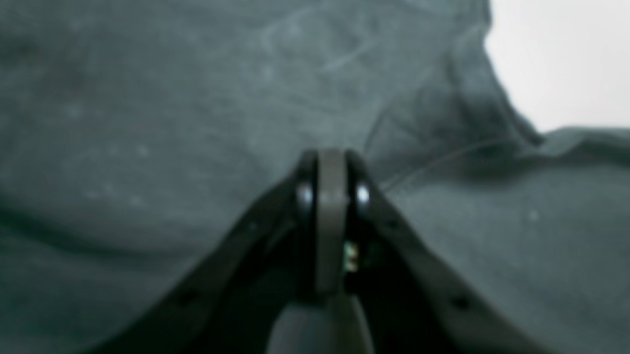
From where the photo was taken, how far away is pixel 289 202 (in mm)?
92

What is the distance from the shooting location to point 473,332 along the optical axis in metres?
0.05

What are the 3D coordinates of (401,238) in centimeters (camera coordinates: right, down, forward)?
(2.0, 1.4, 7.7)

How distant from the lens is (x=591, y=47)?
140mm

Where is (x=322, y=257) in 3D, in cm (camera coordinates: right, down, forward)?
(0.2, 2.4, 10.0)

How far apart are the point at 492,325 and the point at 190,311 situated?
0.05 meters

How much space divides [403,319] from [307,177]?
0.159 feet

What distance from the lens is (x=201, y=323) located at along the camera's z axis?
0.182 ft

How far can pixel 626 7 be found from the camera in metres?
0.14

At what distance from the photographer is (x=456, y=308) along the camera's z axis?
0.06 m

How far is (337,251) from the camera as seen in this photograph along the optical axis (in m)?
0.10

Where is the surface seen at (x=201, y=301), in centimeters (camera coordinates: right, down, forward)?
(-2.0, 2.2, 6.0)

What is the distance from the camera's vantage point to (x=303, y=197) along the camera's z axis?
0.312ft

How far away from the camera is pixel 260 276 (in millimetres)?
74

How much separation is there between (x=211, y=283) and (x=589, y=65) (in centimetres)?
16.9
